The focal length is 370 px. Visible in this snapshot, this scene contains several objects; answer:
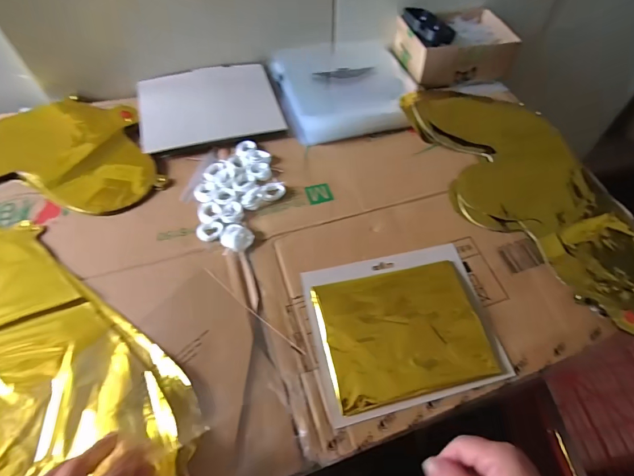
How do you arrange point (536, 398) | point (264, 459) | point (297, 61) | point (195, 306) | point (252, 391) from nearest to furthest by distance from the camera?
point (264, 459) → point (252, 391) → point (195, 306) → point (536, 398) → point (297, 61)

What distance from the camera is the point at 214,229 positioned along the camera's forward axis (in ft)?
1.499

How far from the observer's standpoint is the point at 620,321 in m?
0.374

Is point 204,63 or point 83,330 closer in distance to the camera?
point 83,330

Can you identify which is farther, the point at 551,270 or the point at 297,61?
the point at 297,61

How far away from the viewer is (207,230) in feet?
1.491

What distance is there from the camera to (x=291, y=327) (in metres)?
0.394

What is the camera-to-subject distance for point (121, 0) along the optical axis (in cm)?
57.3

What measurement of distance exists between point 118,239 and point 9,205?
159mm

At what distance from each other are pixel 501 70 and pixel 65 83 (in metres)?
0.718

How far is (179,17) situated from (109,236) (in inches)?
15.14

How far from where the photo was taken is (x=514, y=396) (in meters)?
0.577

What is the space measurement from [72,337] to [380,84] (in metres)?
0.580

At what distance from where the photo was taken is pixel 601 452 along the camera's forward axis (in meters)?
0.662

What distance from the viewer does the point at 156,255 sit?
0.445m

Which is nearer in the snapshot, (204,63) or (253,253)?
(253,253)

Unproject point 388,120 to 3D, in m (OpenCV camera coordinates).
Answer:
(0.111, -0.180, 0.555)

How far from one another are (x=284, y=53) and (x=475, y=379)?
60.4 centimetres

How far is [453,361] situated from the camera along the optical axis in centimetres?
36.3

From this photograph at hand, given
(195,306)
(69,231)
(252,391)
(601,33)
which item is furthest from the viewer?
(601,33)

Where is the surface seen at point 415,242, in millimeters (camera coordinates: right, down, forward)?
(125, 6, 451)

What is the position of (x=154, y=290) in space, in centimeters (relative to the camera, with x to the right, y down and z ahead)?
(-17.5, 5.8, 42.2)

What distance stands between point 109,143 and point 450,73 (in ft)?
1.768
